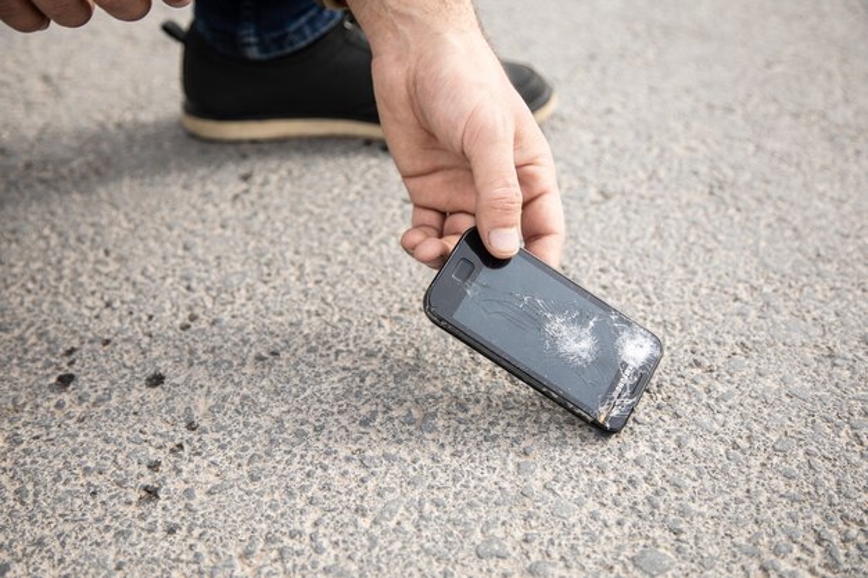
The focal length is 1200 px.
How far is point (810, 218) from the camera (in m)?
0.78
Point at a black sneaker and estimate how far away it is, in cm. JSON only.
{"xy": [301, 90], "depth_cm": 82.4}
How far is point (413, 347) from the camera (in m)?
0.68
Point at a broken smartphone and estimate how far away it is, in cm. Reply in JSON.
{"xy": [544, 331], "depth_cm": 63.5}
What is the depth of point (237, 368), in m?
0.67
